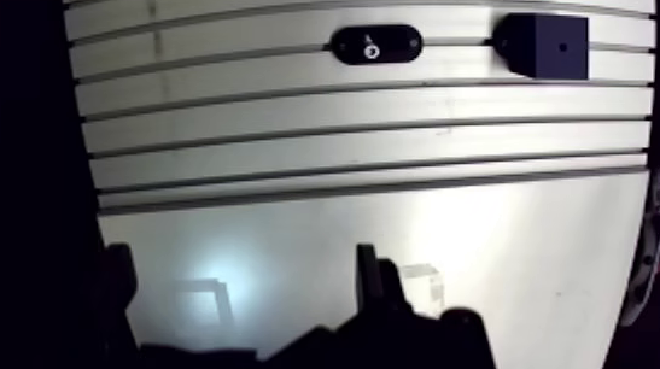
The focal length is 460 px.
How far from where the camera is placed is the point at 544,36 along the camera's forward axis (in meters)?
0.454

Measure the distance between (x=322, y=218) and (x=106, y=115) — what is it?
30.9 cm

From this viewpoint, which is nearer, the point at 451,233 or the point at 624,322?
the point at 451,233

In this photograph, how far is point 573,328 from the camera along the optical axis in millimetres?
661

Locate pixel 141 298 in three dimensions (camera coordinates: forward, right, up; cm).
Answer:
(60.6, -26.8, -16.1)

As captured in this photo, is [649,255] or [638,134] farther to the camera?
[649,255]

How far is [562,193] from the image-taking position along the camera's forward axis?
582mm

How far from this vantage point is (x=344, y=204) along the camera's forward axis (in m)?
0.572

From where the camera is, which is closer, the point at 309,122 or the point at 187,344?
the point at 309,122

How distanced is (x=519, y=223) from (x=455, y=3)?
303 mm

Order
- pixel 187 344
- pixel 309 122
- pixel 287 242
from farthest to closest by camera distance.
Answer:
pixel 187 344 > pixel 287 242 > pixel 309 122

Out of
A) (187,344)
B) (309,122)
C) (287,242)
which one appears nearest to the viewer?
(309,122)

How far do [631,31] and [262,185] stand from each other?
551 mm

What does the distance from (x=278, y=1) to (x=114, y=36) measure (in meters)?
0.208

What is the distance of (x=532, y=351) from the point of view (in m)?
0.673

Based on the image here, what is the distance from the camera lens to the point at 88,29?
494 millimetres

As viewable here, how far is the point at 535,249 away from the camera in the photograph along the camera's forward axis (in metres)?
0.608

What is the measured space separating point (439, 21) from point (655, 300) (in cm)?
218.3

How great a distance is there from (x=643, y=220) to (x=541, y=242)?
0.201 m

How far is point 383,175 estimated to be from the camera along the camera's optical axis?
22.67 inches

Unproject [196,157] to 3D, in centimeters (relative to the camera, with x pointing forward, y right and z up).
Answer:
(55.7, -16.5, 3.4)

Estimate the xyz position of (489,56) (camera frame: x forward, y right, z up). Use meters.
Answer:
(0.530, 0.195, 0.159)

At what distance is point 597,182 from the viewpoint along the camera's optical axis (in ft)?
1.898
